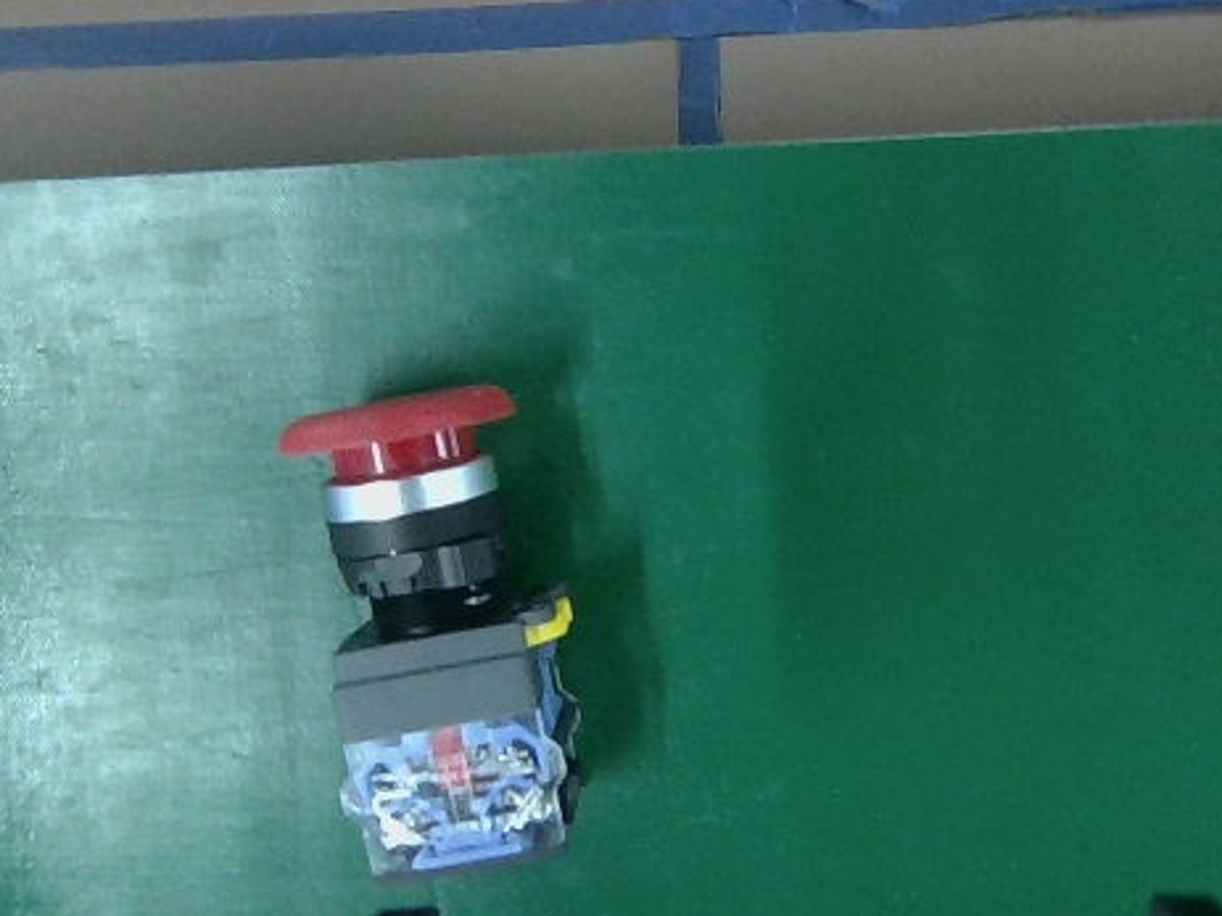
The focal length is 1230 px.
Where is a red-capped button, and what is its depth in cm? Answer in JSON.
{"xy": [407, 436], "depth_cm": 20.4}
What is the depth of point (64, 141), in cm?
28.6
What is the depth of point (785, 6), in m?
0.28
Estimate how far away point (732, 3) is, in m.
0.28
